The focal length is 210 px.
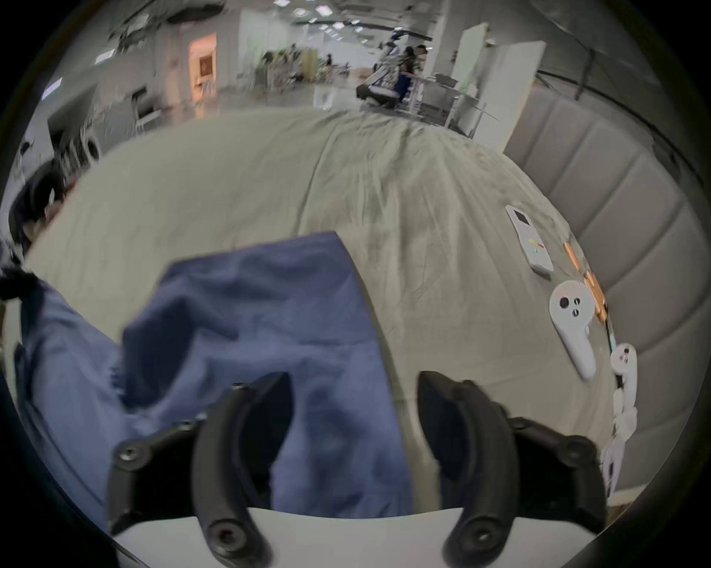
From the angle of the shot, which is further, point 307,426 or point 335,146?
point 335,146

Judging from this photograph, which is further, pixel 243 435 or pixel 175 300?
pixel 175 300

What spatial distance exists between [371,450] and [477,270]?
0.20m

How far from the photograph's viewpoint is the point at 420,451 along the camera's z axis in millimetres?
110

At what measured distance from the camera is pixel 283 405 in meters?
0.09

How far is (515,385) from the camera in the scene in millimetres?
141

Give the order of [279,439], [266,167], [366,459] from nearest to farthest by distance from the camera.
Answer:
[279,439], [366,459], [266,167]

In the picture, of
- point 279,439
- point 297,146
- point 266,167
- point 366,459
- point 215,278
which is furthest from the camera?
point 297,146

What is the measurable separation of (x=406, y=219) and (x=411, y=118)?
3.46 m

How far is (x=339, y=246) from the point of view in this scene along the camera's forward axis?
0.18 metres

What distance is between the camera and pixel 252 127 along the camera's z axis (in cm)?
37.3

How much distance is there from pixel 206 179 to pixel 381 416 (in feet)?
1.18

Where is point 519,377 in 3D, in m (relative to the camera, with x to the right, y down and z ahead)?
(0.154, 0.088, 0.146)

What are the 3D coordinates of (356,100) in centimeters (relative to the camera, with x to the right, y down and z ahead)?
(1.2, -237.9, 203.9)

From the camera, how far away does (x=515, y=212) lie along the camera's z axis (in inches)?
11.43

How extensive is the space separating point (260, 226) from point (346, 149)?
23.0cm

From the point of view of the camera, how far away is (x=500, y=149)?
1.907ft

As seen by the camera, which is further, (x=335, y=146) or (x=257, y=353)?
(x=335, y=146)

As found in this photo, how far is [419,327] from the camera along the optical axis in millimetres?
161

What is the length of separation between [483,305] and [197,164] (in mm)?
479

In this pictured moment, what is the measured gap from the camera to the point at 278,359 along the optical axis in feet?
0.43

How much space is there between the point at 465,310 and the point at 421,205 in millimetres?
149

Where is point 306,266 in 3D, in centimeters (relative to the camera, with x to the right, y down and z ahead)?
(-4.1, -1.5, 16.9)
